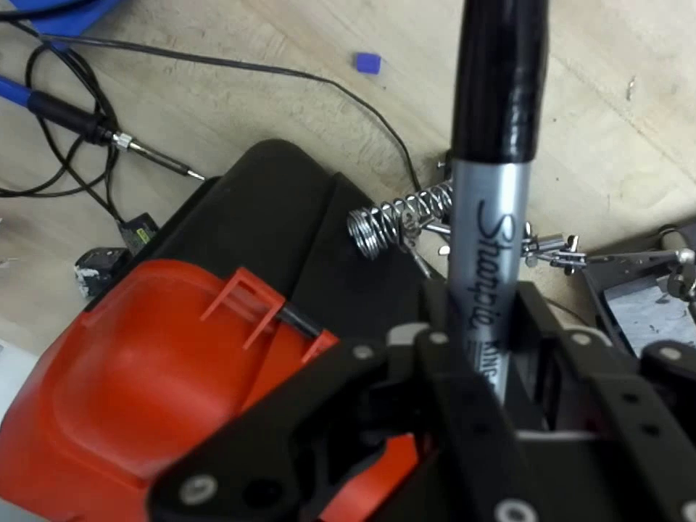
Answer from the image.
Q: Looking at this photo, is the surface at x=449, y=369 or the marker at x=490, y=217 farther from where the picture was taken?
A: The marker at x=490, y=217 is farther.
Q: How far from the camera would you say the surface at x=114, y=149 is?
A: I'd say 43.2 cm.
Q: Compute the norm of the vector from the surface at x=449, y=369 to the marker at x=490, y=217.
A: Approximately 5.9 cm.
Q: Depth check: which is nearer the camera, the surface at x=34, y=444 or the surface at x=510, y=48?
A: It's the surface at x=510, y=48.
Q: distance camera the surface at x=532, y=246
A: Roughly 32.7 cm from the viewpoint.
Q: How far is it from the surface at x=34, y=444 over to the surface at x=114, y=149?
A: Somewhere around 24.3 cm.
